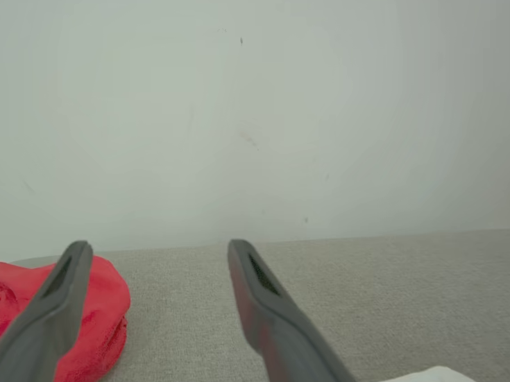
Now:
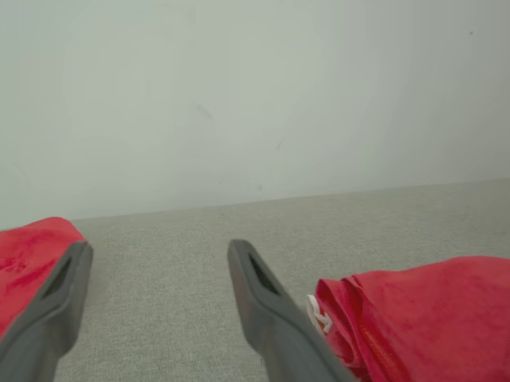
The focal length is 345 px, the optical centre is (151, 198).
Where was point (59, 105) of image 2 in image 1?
[98, 128]
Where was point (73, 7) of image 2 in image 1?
[117, 29]
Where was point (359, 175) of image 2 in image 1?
[418, 210]
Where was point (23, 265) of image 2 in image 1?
hidden
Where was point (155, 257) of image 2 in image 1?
[203, 307]
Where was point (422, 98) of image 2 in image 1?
[491, 129]
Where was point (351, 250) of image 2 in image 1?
[436, 313]
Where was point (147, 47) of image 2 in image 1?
[192, 71]
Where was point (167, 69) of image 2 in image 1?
[212, 94]
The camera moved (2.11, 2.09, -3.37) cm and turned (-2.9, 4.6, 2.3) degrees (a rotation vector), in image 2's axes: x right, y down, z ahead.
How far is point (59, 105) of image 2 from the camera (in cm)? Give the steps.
Match in image 1: (98, 128)
Lens distortion: small
Without the rotation = (98, 128) rotated by (2.9, -4.6, -2.3) degrees = (65, 111)
Parallax in x = 65 − 59 = 6 px, too small to triangulate
Depth by eye ≈ 63.6 cm
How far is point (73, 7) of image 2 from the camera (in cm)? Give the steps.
Match in image 1: (117, 29)
Lens distortion: small
Without the rotation = (117, 29) rotated by (2.9, -4.6, -2.3) degrees = (80, 7)
Parallax in x = 80 − 73 = 7 px, too small to triangulate
Depth by eye ≈ 57.0 cm
